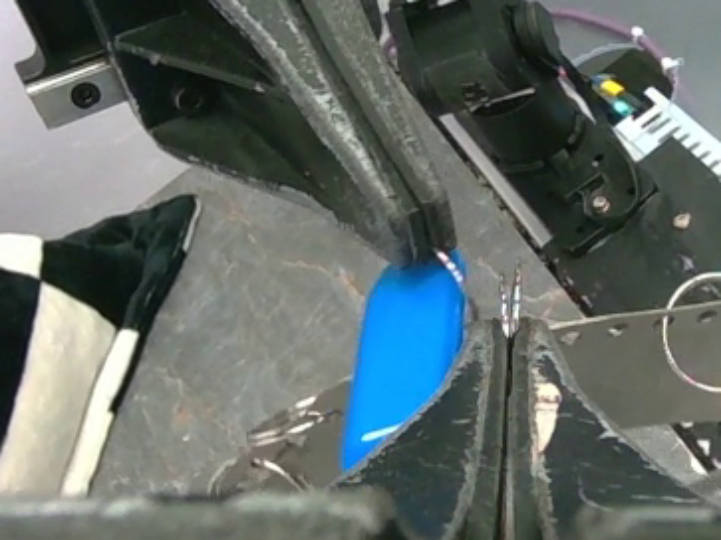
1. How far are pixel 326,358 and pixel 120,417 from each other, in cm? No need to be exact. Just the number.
18
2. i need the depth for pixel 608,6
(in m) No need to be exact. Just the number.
0.63
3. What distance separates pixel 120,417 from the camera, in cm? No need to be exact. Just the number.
67
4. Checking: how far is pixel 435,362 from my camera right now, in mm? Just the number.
135
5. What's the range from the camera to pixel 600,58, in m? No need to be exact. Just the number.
0.60
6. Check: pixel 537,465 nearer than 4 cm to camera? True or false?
False.
